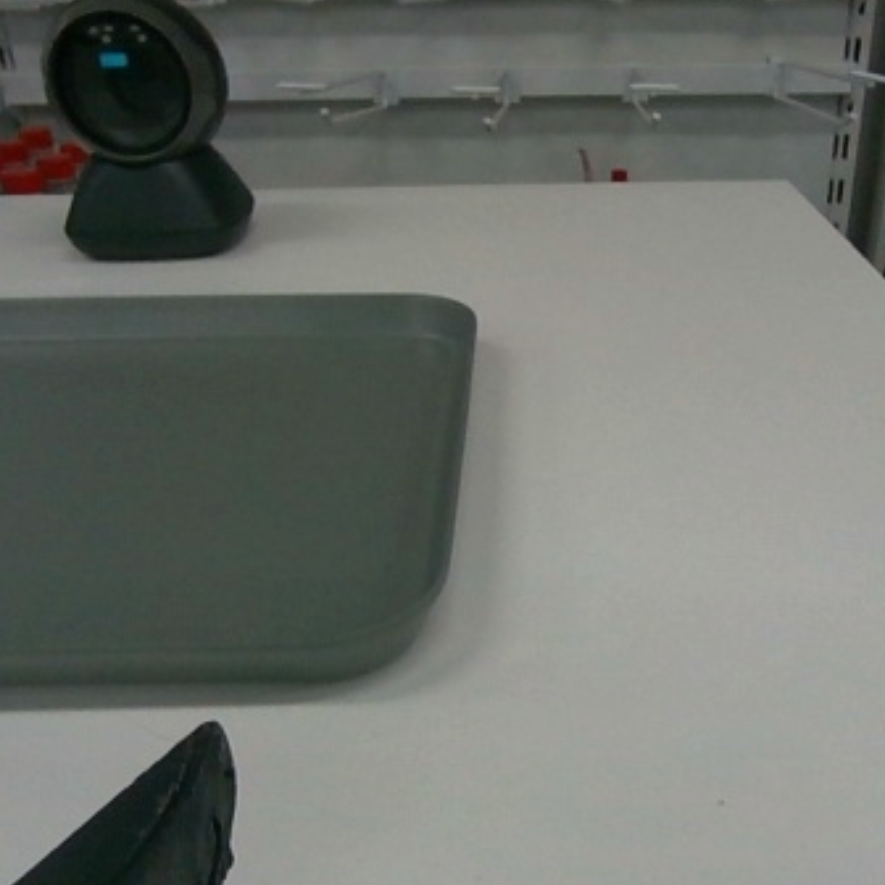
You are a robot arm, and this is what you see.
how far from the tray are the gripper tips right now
The gap is 13.5 inches.
